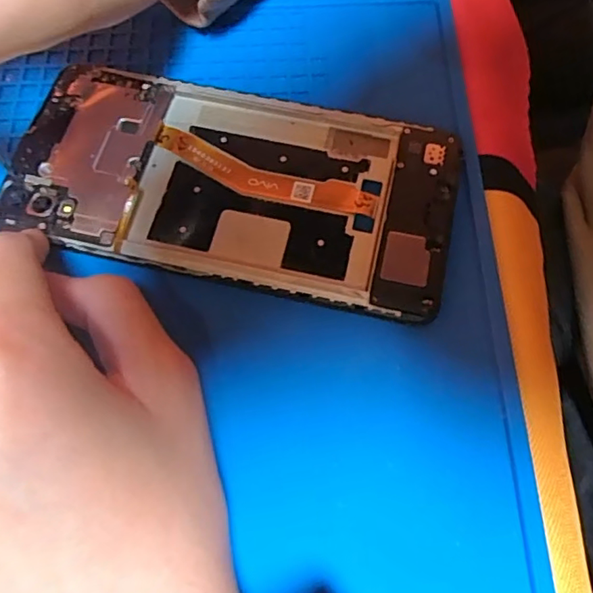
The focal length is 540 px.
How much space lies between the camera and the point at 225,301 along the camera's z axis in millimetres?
175

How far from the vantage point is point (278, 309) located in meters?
0.174

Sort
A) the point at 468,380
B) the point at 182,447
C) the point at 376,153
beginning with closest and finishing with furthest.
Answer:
the point at 182,447
the point at 468,380
the point at 376,153

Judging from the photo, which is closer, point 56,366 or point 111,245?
point 56,366

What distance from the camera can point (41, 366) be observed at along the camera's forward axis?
0.368 ft

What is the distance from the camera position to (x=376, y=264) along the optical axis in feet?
0.563

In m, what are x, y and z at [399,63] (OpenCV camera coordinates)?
(0.040, -0.091, 0.202)

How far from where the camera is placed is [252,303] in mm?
175

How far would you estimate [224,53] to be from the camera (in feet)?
0.679

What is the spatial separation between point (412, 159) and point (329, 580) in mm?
129

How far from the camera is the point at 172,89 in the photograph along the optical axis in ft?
0.645

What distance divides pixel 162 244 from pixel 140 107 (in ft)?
0.179

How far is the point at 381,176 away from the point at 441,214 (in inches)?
0.98

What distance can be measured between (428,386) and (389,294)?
0.097ft

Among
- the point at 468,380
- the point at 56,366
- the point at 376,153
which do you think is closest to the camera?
the point at 56,366

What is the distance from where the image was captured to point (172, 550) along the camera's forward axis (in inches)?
4.91

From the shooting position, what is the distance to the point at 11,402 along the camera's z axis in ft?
0.357

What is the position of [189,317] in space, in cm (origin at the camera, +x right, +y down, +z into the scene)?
(-3.3, 0.6, 17.4)

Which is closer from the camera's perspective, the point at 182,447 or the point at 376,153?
the point at 182,447

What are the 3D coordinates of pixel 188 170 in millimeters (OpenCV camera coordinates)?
(-38, -45, 189)

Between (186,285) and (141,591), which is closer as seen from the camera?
(141,591)

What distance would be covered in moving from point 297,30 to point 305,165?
64 millimetres

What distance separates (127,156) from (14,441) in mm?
108
